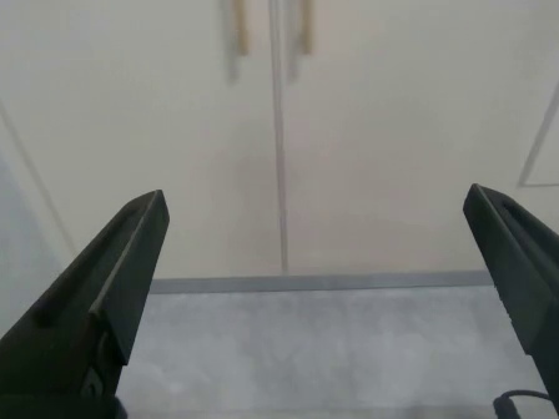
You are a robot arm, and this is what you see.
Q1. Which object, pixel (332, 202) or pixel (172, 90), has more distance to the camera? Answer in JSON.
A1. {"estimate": "pixel (332, 202)"}

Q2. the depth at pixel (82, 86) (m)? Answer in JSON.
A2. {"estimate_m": 0.562}

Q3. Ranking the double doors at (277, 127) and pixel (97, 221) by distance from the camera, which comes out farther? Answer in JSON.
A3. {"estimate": "pixel (97, 221)"}

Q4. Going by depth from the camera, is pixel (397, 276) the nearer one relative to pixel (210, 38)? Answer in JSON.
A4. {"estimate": false}

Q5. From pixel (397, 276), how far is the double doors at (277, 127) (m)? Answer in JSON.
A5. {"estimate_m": 0.440}

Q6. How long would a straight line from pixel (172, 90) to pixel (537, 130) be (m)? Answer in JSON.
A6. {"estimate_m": 0.545}

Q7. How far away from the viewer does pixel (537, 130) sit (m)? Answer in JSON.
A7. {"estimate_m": 0.613}

